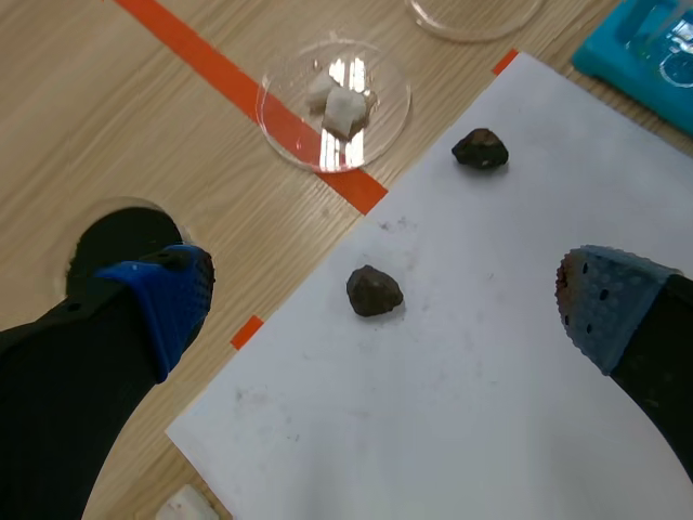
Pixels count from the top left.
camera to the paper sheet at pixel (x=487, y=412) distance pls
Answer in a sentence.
The paper sheet at pixel (x=487, y=412) lies at roughly 8.2 inches from the camera.
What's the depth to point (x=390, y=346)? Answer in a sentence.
Point (x=390, y=346) is at a depth of 8.7 inches.
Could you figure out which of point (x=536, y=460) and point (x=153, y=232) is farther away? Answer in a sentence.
Between point (x=536, y=460) and point (x=153, y=232), the more distant from the lens is point (x=153, y=232).
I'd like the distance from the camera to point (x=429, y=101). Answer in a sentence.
From where the picture was taken, point (x=429, y=101) is about 9.9 inches away.
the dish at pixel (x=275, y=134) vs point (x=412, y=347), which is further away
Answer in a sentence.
Of the dish at pixel (x=275, y=134) and point (x=412, y=347), the camera is farther from the dish at pixel (x=275, y=134).
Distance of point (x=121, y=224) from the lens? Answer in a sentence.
Measured from the camera, point (x=121, y=224) is 10.1 inches away.
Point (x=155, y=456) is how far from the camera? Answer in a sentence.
Seen from the camera, point (x=155, y=456) lies at a depth of 8.8 inches.
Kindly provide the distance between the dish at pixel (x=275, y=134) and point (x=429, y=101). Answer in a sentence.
Taking depth into account, the dish at pixel (x=275, y=134) and point (x=429, y=101) are 3.7 inches apart.
